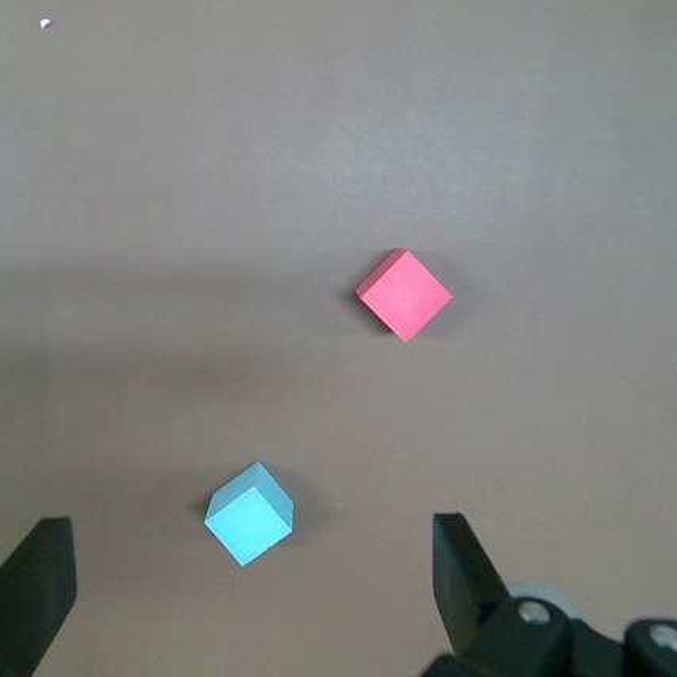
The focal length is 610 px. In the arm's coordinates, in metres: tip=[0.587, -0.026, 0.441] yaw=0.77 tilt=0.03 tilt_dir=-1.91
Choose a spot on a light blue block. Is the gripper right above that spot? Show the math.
Light blue block: pixel (251, 510)
Spot straight below the gripper: (293, 302)
Gap right in the picture ≈ -0.040 m
Gap up in the picture ≈ -0.187 m
Picture right, in the arm's axes = (cos(yaw), sin(yaw)) = (cos(0.77), sin(0.77)) = (0.718, 0.696)
Picture up, in the arm's axes = (-sin(yaw), cos(yaw)) = (-0.696, 0.718)
Move = gap right × picture right + gap up × picture up = -0.040 × (0.718, 0.696) + (-0.187) × (-0.696, 0.718) = (0.101, -0.162) m
Target = tip + move = (0.587, -0.026) + (0.101, -0.162) = (0.688, -0.188) m
Distance to move = √(0.101² + (-0.162)²) = 0.191 m
Lined up (within 0.02 m)? 0.191 ≥ 0.02, so no
